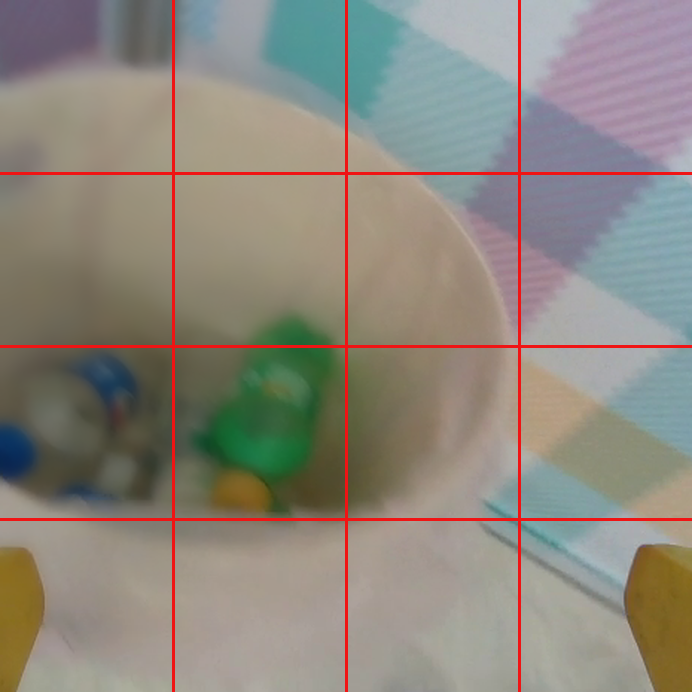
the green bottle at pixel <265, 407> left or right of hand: left
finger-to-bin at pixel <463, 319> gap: 8.7 inches
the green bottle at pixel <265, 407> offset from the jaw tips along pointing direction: 9.2 inches
